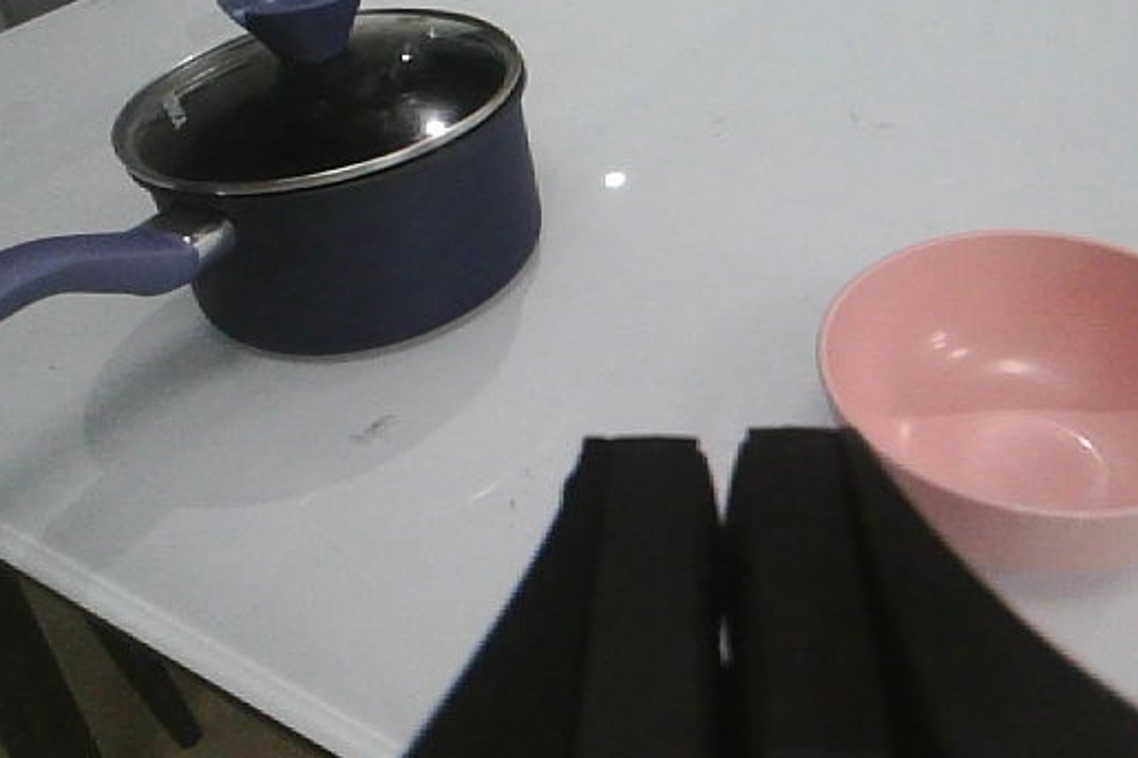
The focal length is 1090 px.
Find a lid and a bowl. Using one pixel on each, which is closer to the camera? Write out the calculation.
Lid: pixel (244, 118), depth ≈ 43.9 cm
Bowl: pixel (1059, 398), depth ≈ 38.8 cm
Compare the depths: 38.8 < 43.9
Closer: bowl
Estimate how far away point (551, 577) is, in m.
0.09
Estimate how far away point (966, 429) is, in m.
0.38
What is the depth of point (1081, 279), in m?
0.39
